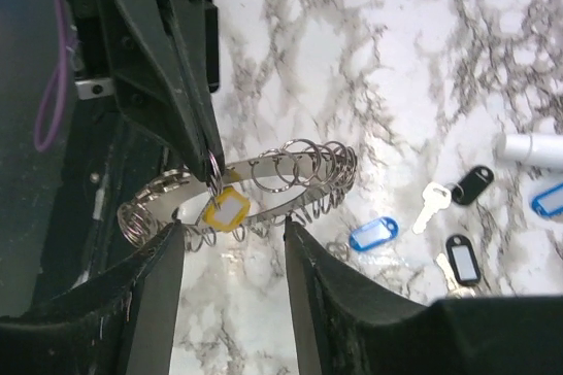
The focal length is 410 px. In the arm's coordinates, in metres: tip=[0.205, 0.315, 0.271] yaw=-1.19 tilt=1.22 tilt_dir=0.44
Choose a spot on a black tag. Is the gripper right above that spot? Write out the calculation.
Black tag: pixel (468, 190)
Going straight down, the gripper lands at: (290, 287)
Gap right in the picture ≈ 0.175 m
Gap up in the picture ≈ 0.084 m
Picture right, in the arm's axes = (cos(yaw), sin(yaw)) = (cos(-1.19), sin(-1.19)) = (0.372, -0.928)
Picture up, in the arm's axes = (-sin(yaw), cos(yaw)) = (0.928, 0.372)
Move = gap right × picture right + gap up × picture up = 0.175 × (0.372, -0.928) + 0.084 × (0.928, 0.372) = (0.143, -0.131) m
New position = tip + move = (0.205, 0.315) + (0.143, -0.131) = (0.348, 0.184) m
Distance to move = √(0.143² + (-0.131)²) = 0.194 m
Lined up (within 0.02 m)? 0.194 ≥ 0.02, so no
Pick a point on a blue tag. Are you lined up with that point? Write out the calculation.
Blue tag: pixel (382, 231)
Going straight down, the gripper lands at: (290, 287)
Gap right in the picture ≈ 0.091 m
Gap up in the picture ≈ 0.050 m
Picture right, in the arm's axes = (cos(yaw), sin(yaw)) = (cos(-1.19), sin(-1.19)) = (0.372, -0.928)
Picture up, in the arm's axes = (-sin(yaw), cos(yaw)) = (0.928, 0.372)
Move = gap right × picture right + gap up × picture up = 0.091 × (0.372, -0.928) + 0.050 × (0.928, 0.372) = (0.080, -0.066) m
New position = tip + move = (0.205, 0.315) + (0.080, -0.066) = (0.285, 0.249) m
Distance to move = √(0.080² + (-0.066)²) = 0.104 m
Lined up (within 0.02 m)? 0.104 ≥ 0.02, so no
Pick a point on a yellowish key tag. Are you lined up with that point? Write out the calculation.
Yellowish key tag: pixel (232, 210)
Going straight down, the gripper lands at: (290, 287)
Gap right in the picture ≈ -0.008 m
Gap up in the picture ≈ 0.018 m
Picture right, in the arm's axes = (cos(yaw), sin(yaw)) = (cos(-1.19), sin(-1.19)) = (0.372, -0.928)
Picture up, in the arm's axes = (-sin(yaw), cos(yaw)) = (0.928, 0.372)
Move = gap right × picture right + gap up × picture up = -0.008 × (0.372, -0.928) + 0.018 × (0.928, 0.372) = (0.014, 0.014) m
New position = tip + move = (0.205, 0.315) + (0.014, 0.014) = (0.219, 0.329) m
Distance to move = √(0.014² + 0.014²) = 0.01980 m
Lined up (within 0.02 m)? 0.01980 < 0.02, so yes
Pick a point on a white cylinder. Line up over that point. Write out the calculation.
White cylinder: pixel (539, 149)
Going straight down, the gripper lands at: (290, 287)
Gap right in the picture ≈ 0.233 m
Gap up in the picture ≈ 0.110 m
Picture right, in the arm's axes = (cos(yaw), sin(yaw)) = (cos(-1.19), sin(-1.19)) = (0.372, -0.928)
Picture up, in the arm's axes = (-sin(yaw), cos(yaw)) = (0.928, 0.372)
Move = gap right × picture right + gap up × picture up = 0.233 × (0.372, -0.928) + 0.110 × (0.928, 0.372) = (0.189, -0.175) m
New position = tip + move = (0.205, 0.315) + (0.189, -0.175) = (0.394, 0.140) m
Distance to move = √(0.189² + (-0.175)²) = 0.258 m
Already lined up (within 0.02 m)? 0.258 ≥ 0.02, so no
